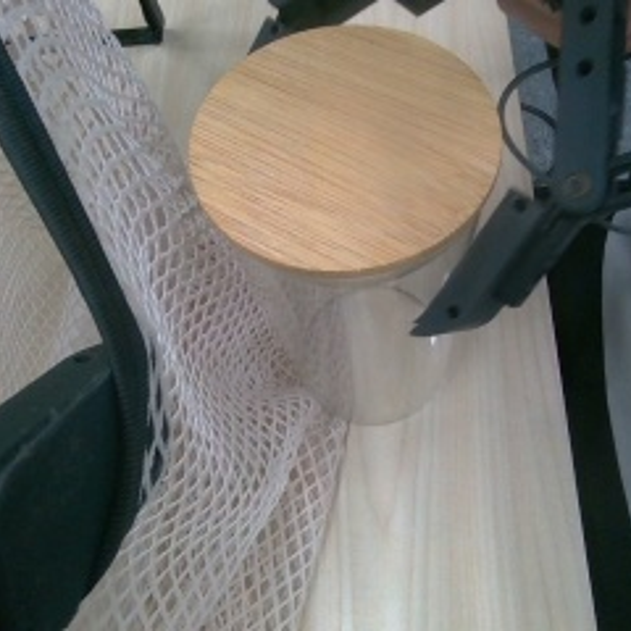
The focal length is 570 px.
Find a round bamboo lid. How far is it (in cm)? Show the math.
Location: (348, 130)
Edges: (190, 152), (498, 152)
Size in pixels = 498 - 190 = 308 px
True size ≈ 6.6 cm
Depth = focal length · true size / size in pixels = 570 · 6.6 / 308 = 12.2 cm
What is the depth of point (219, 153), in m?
0.123
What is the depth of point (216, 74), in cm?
31.4
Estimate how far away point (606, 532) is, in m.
0.257
